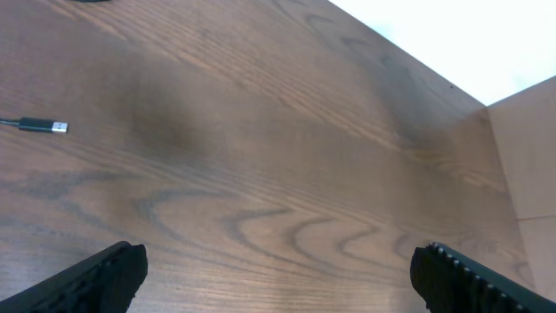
Depth estimate for pixel <437, 157>, please. Answer: 722 mm.
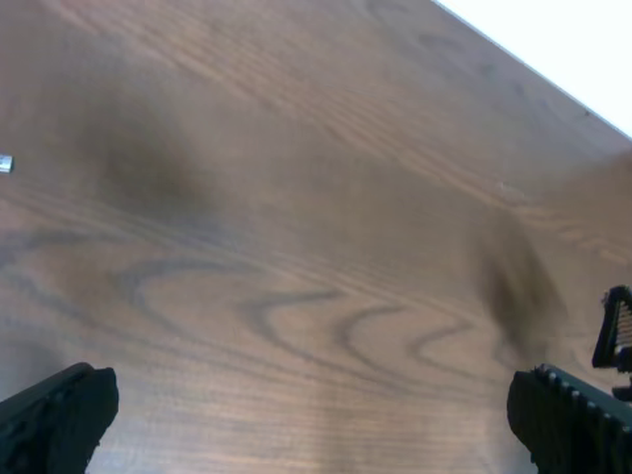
Depth estimate for pixel <491, 400>, please. Answer: 509 mm.
